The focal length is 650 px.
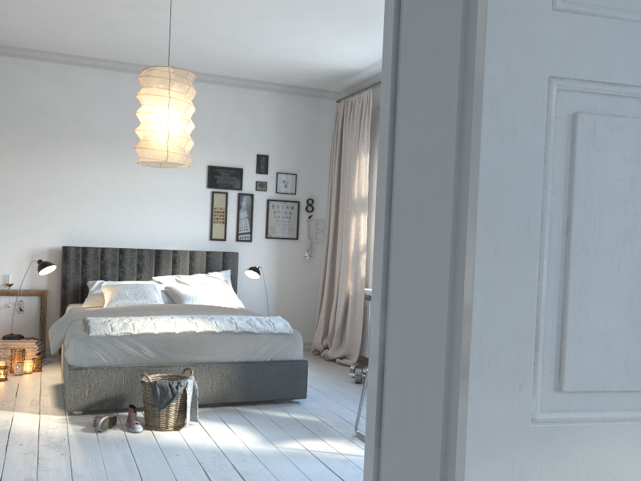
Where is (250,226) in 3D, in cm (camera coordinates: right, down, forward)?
(-74, -15, 682)

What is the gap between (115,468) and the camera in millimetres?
3253

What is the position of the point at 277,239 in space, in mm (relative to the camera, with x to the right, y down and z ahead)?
(-454, -15, 6934)

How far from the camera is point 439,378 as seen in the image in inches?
46.8

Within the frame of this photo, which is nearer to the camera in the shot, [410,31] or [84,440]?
[410,31]

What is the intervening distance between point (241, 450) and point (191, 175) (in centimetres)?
359

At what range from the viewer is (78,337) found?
415 cm

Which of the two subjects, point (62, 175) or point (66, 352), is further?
point (62, 175)

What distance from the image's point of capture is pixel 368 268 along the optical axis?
6.51 meters

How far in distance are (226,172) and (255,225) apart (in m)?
0.62

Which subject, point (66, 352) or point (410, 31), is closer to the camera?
point (410, 31)

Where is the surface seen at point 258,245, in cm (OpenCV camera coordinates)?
(-66, 6, 687)

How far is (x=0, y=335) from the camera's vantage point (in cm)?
592

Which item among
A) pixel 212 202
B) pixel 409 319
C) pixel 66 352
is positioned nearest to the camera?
pixel 409 319

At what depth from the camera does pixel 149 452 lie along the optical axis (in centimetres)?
350

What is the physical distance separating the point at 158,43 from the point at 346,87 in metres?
2.11

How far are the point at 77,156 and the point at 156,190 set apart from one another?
0.79 meters

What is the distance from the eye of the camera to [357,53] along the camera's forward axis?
5659mm

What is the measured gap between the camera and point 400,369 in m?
1.32

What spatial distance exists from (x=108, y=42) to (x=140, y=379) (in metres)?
3.13

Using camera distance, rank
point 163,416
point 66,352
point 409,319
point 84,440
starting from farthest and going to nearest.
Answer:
1. point 66,352
2. point 163,416
3. point 84,440
4. point 409,319

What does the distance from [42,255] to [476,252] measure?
5.71 meters

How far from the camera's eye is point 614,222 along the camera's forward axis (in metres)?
1.17
